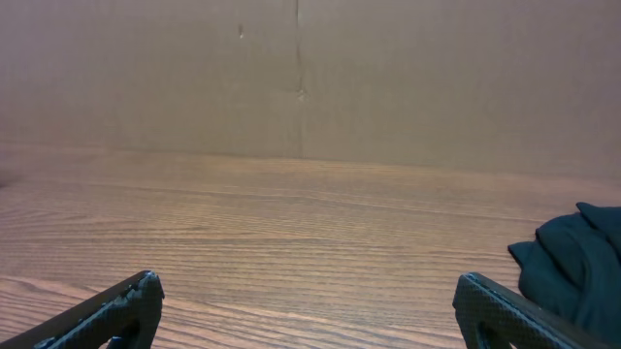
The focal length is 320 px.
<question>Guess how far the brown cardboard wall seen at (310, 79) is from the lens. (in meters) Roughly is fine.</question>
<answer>0.56 m.</answer>
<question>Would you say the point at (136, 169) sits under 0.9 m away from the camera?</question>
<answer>Yes.</answer>
